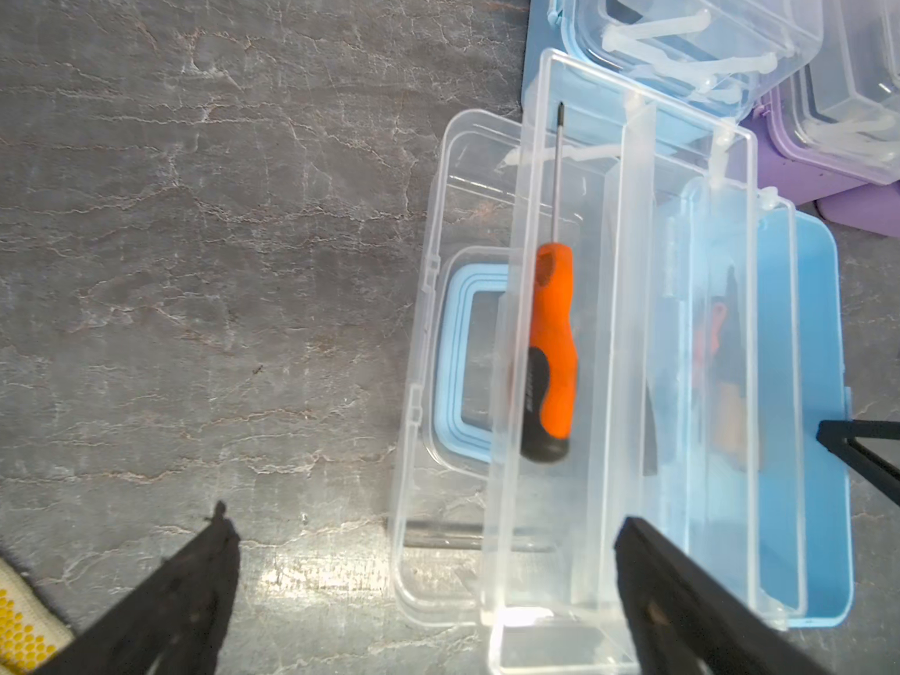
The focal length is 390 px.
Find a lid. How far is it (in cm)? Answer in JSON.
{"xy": [710, 39], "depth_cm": 23.9}
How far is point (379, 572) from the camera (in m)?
0.246
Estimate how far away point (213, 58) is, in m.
0.254
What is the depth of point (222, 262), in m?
0.242
